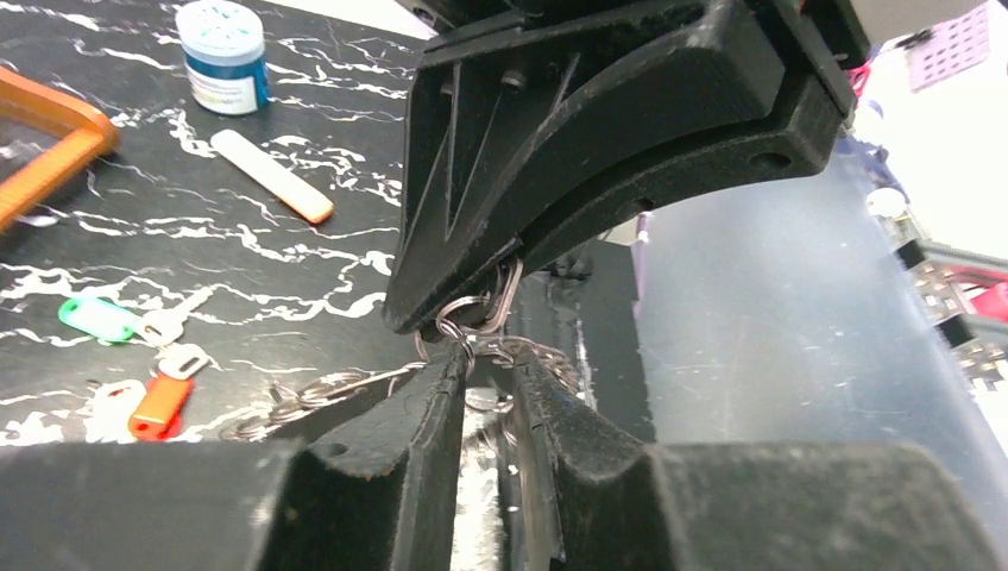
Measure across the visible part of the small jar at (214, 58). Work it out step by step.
Actual size ≈ 6.4 cm
Endpoints: (186, 65), (264, 48)
Size in pixels = √((264 − 186)² + (65 − 48)²) = 80 px
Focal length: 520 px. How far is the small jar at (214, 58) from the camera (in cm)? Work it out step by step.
Distance = focal length × actual size / size in pixels = 520 × 6.4 / 80 = 41.6 cm
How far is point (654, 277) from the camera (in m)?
0.492
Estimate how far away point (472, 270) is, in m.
0.137
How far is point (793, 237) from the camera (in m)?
0.592
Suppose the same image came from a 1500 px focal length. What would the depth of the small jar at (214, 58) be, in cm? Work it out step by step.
Distance = focal length × actual size / size in pixels = 1500 × 6.4 / 80 = 120.0 cm
